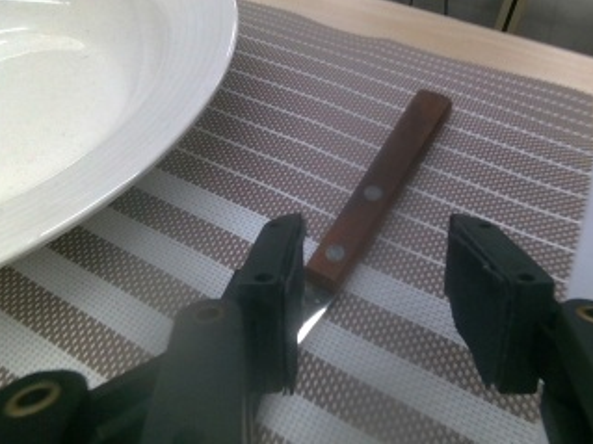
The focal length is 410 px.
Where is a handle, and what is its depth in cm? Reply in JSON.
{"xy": [346, 242], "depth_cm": 13.1}
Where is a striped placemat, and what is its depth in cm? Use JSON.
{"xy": [73, 309], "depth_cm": 12.4}
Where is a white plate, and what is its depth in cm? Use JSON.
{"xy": [84, 77], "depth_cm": 17.6}
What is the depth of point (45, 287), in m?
0.128
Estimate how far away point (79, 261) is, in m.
0.134
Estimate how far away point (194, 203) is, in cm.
14.7
